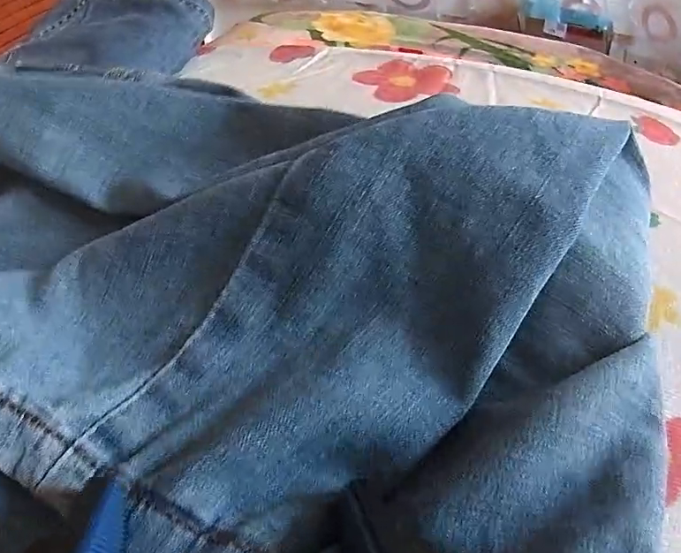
[request] What's the range from the camera to the point at <6, 395> in millimetres?
[reply] 123
[request] Range to the point at <529, 417> in millimetres?
[reply] 120
[request] Estimate the camera's range to the point at <135, 325>. Use millimetres.
[reply] 141
[request] Figure out the depth difference between the point at <469, 221> and the closer point at <231, 489>
Use millimetres.
[reply] 29
[request] which one closer to camera, the point at <245, 1> or the point at <482, 330>?
[reply] point at <482, 330>
[request] what is distance between the point at <469, 221> and the point at <135, 325>
Use millimetres.
[reply] 91
[request] How much is the distance from the point at <245, 1> to the point at <529, 417> in millimetres?
[reply] 2218
